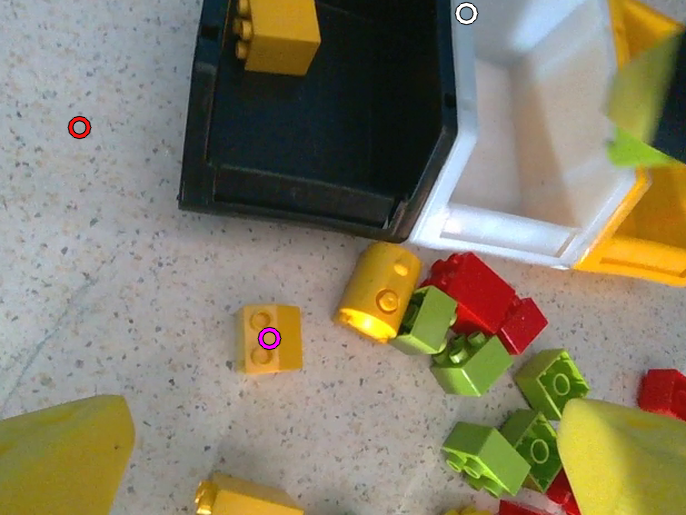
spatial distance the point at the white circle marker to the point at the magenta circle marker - 19.6 cm
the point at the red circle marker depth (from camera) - 21.8 cm
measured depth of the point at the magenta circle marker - 20.0 cm
